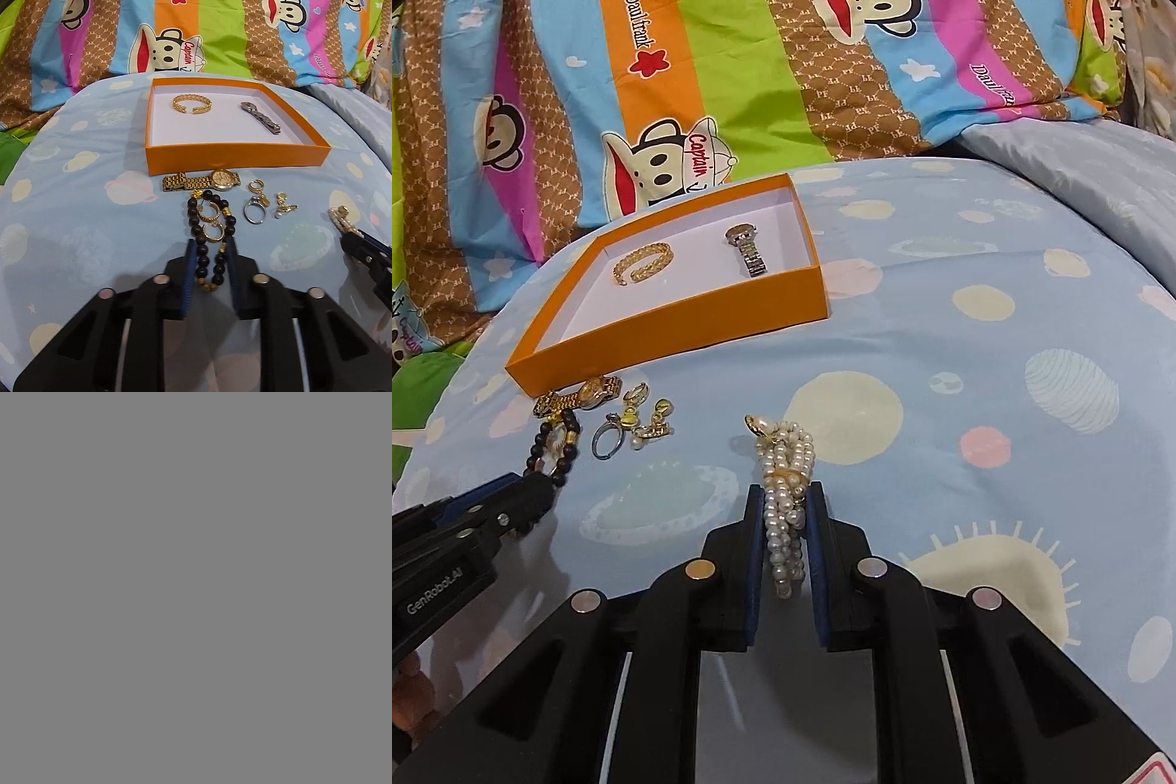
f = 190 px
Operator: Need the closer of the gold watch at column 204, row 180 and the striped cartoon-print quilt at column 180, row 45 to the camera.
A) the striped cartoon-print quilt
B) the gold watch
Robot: B)
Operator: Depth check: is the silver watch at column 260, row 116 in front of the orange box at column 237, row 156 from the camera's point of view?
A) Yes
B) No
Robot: B)
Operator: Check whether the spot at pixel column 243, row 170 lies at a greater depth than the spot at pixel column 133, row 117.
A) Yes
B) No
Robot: B)
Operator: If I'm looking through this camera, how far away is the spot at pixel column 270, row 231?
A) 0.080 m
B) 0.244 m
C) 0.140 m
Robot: C)
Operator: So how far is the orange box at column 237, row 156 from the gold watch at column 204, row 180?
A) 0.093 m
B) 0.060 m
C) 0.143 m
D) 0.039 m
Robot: D)
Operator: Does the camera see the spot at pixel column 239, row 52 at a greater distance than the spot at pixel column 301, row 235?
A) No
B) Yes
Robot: B)
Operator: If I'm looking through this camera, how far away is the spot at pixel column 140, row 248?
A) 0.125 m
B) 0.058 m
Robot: A)
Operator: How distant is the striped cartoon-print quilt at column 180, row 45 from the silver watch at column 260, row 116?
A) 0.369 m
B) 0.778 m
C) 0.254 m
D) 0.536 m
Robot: A)
